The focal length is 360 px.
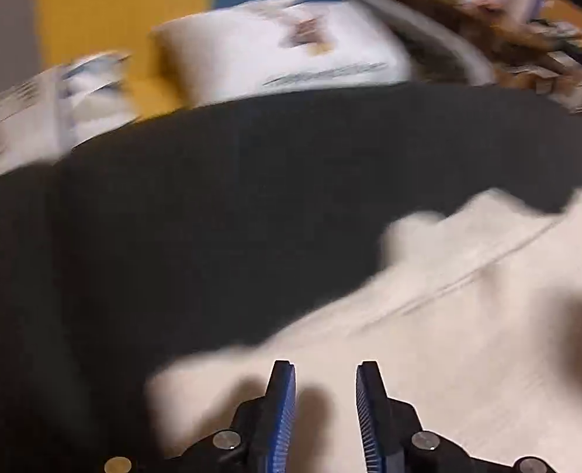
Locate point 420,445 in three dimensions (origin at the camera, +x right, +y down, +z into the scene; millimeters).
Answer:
(31, 50, 72)

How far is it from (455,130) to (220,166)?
0.287m

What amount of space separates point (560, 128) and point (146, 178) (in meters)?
0.662

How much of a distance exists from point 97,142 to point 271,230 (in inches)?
8.19

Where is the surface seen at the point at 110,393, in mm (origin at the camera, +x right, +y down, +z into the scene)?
(-108, 87, 177)

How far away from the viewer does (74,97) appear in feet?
1.653

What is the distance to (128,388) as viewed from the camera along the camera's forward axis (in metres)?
0.181

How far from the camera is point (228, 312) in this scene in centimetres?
22.1

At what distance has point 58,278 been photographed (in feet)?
0.728

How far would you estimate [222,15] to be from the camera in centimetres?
67.3

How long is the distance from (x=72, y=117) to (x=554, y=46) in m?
1.856

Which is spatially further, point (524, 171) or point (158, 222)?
point (524, 171)

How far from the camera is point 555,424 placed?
5.67 inches

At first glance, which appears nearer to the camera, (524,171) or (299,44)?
(524,171)

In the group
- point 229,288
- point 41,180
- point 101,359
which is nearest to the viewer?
point 101,359

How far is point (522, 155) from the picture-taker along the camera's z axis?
399 millimetres

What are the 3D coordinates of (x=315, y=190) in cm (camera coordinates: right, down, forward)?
(2.0, -3.8, 29.8)

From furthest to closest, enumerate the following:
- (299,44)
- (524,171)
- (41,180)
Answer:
1. (299,44)
2. (524,171)
3. (41,180)

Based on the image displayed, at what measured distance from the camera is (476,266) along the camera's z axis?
0.234m

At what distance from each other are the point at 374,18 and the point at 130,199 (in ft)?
2.682

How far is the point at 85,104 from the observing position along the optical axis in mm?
506

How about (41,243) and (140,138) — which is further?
(140,138)

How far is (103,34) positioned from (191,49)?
219 mm
